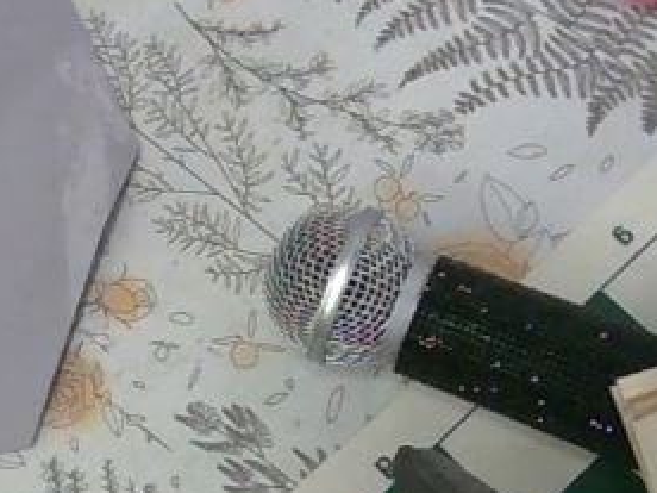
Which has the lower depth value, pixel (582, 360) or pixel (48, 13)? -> pixel (582, 360)
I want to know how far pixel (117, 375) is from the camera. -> 0.345 metres
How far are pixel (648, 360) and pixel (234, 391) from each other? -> 0.128 metres
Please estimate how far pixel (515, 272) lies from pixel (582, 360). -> 0.058 metres
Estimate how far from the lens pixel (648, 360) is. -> 0.309 metres
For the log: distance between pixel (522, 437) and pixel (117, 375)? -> 0.134 metres
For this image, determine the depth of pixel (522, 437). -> 0.334 metres
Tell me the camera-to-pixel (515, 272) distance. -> 0.358 metres
